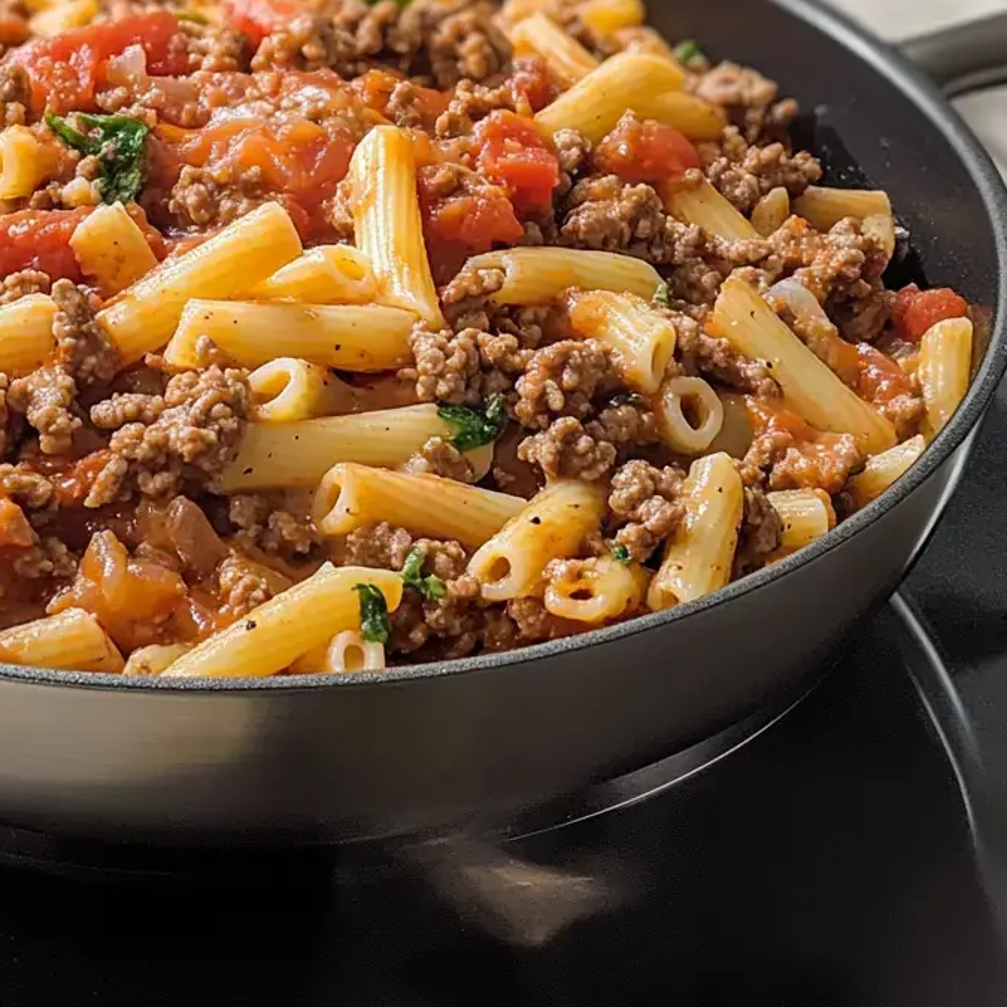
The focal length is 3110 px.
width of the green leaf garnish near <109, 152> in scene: 1.5 centimeters
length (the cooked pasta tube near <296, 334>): 4.3 centimeters
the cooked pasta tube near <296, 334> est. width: 1.0 centimeters
